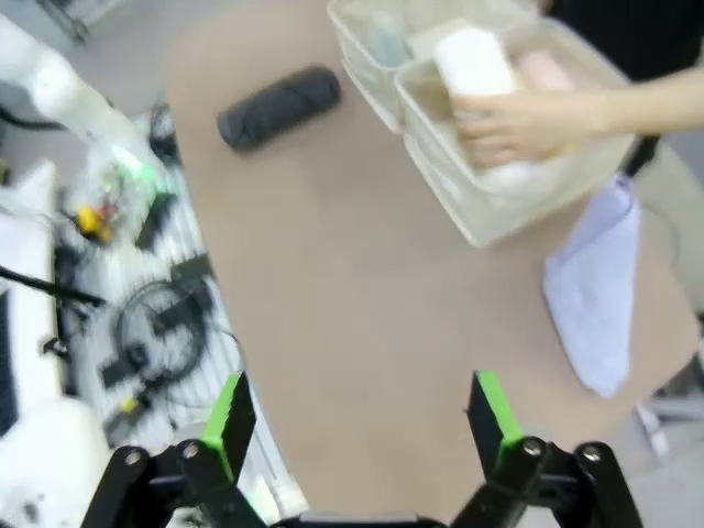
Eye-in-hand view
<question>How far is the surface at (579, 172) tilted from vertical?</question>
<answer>around 1 degree</answer>
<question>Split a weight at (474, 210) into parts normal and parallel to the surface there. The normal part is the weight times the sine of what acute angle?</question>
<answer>around 1 degree</answer>
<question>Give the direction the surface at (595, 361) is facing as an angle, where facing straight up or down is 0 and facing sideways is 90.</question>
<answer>around 50 degrees</answer>
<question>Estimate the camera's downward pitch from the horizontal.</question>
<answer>around 67 degrees</answer>
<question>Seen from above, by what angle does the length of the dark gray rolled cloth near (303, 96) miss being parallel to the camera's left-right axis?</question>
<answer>around 26 degrees</answer>
